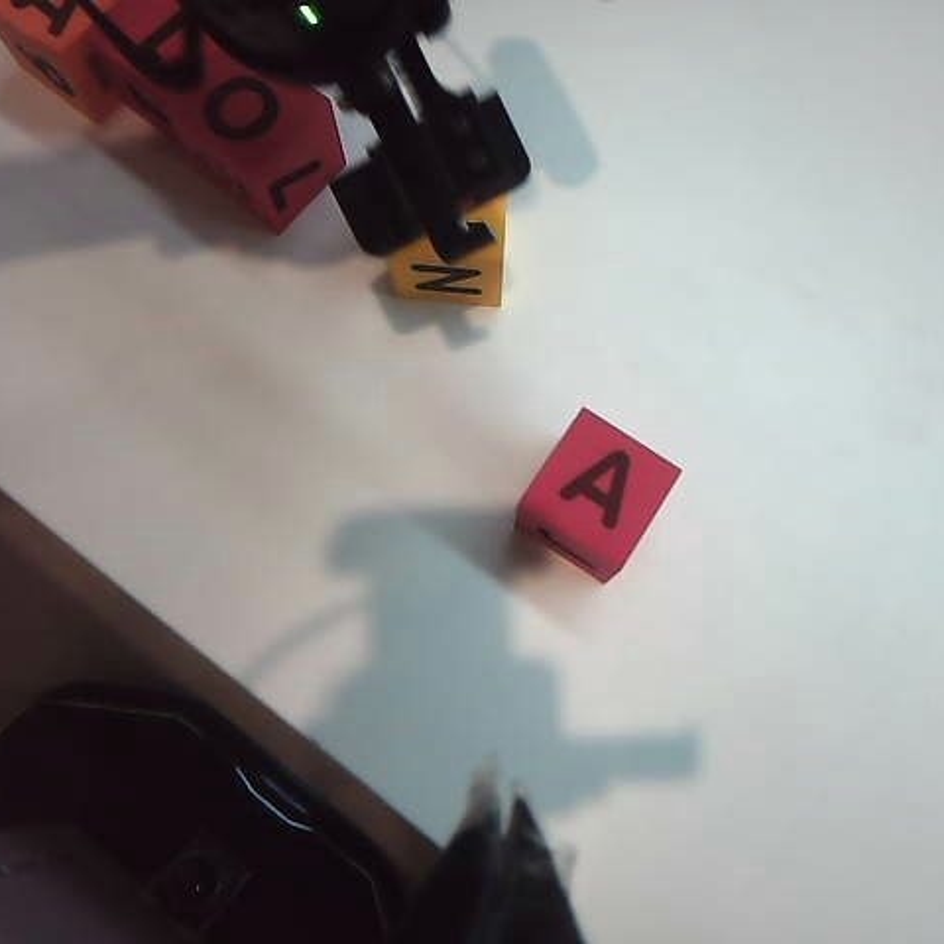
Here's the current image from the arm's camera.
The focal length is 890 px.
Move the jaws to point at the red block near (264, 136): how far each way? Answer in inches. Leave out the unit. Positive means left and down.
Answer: +5.4, +0.0
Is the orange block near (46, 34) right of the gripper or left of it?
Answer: left
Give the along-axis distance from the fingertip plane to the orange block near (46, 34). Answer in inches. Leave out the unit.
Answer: 14.3
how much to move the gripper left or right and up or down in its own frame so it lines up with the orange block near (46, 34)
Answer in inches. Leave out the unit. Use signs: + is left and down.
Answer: +9.2, -1.6
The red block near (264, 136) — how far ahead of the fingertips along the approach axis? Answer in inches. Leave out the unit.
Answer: 13.5
